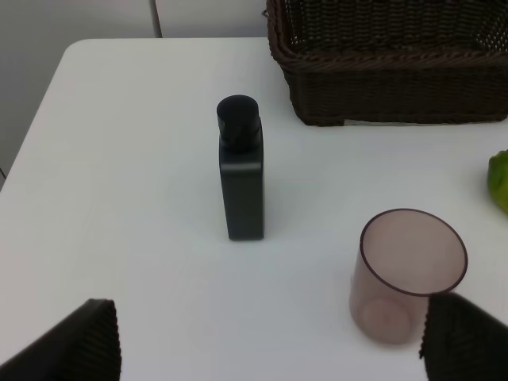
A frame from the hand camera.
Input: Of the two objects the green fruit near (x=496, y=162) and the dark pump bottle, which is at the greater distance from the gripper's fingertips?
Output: The green fruit.
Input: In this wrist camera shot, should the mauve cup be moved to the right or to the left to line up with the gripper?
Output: Left.
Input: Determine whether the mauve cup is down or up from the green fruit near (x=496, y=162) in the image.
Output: Down.
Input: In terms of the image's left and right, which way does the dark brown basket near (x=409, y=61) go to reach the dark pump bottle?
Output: Left.
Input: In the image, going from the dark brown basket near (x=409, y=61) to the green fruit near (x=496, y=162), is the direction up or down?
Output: Down.
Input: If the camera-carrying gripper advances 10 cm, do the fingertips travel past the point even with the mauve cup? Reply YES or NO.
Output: NO.
